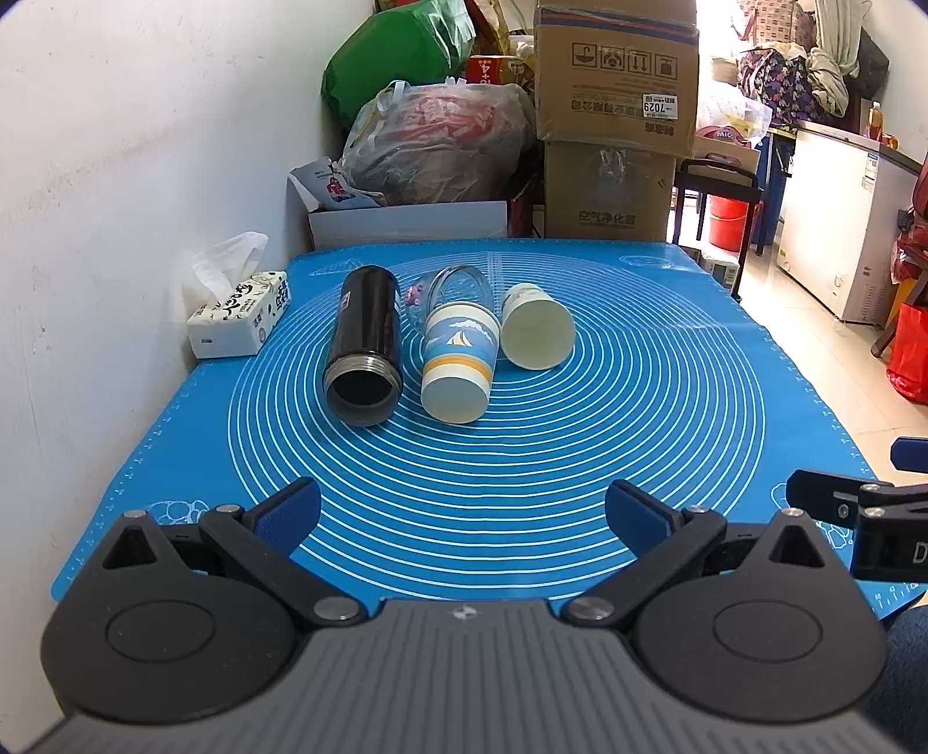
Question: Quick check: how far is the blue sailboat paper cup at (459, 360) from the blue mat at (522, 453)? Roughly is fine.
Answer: 3in

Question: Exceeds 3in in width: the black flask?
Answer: no

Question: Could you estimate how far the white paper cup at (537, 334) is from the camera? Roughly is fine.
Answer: 15in

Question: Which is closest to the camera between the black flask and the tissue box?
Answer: the black flask

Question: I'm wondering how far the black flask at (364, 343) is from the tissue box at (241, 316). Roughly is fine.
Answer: 7in

